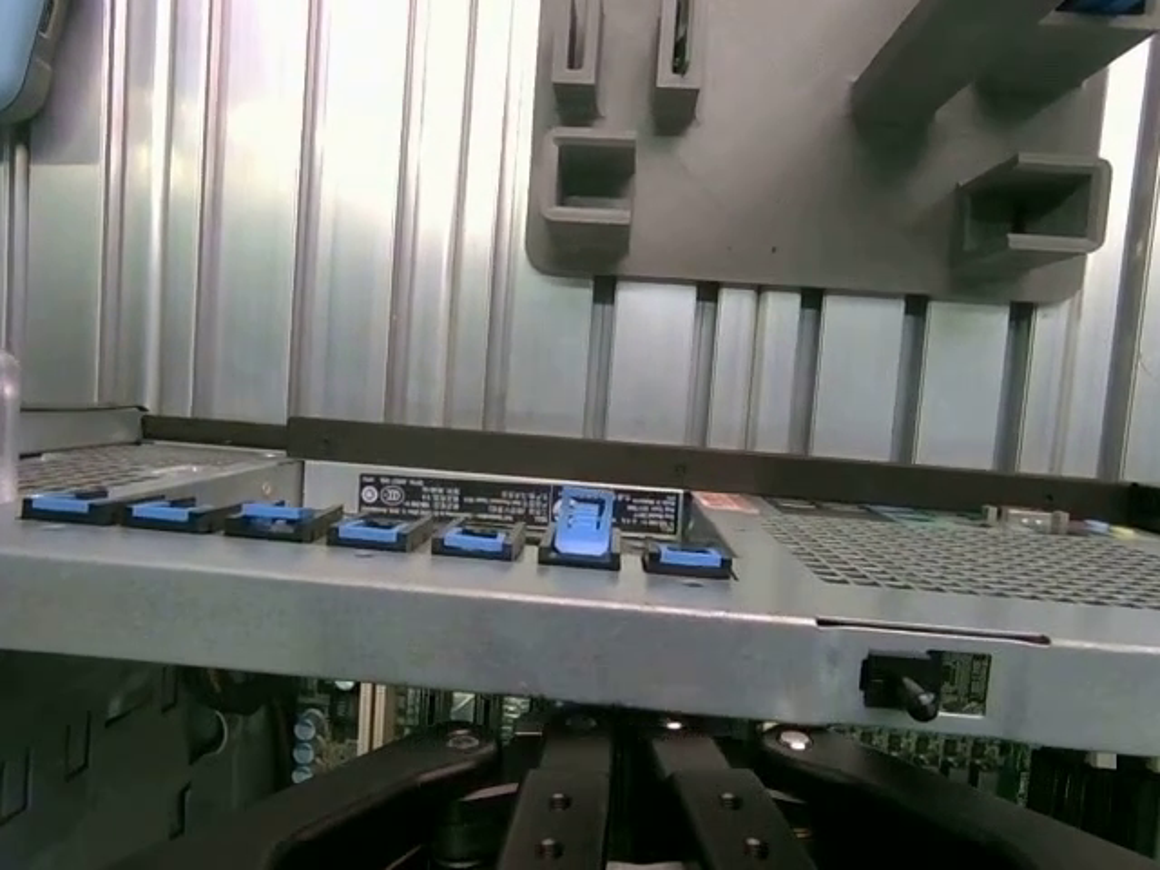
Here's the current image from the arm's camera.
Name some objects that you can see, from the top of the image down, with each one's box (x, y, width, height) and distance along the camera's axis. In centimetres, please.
gray plastic tool holder: [977, 0, 183, 103]; 24.3 cm
gray plastic tool holder: [850, 0, 210, 125]; 21.5 cm
gray plastic tool holder: [651, 0, 54, 134]; 24.6 cm
gray plastic tool holder: [551, 2, 53, 123]; 25.3 cm
gray plastic tool holder: [542, 129, 94, 134]; 26.1 cm
gray plastic tool holder: [953, 154, 158, 127]; 25.4 cm
blue plastic object: [553, 488, 63, 70]; 14.8 cm
blue plastic object: [31, 493, 61, 22]; 13.9 cm
blue plastic object: [130, 500, 60, 24]; 13.8 cm
blue plastic object: [241, 502, 73, 20]; 14.1 cm
metal server chassis: [0, 508, 1160, 246]; 11.1 cm
blue latch clip: [328, 513, 105, 40]; 13.7 cm
blue plastic object: [335, 520, 66, 26]; 13.7 cm
blue plastic object: [442, 527, 64, 28]; 13.7 cm
blue plastic object: [658, 544, 65, 25]; 13.5 cm
black plastic knob: [897, 676, 44, 47]; 10.0 cm

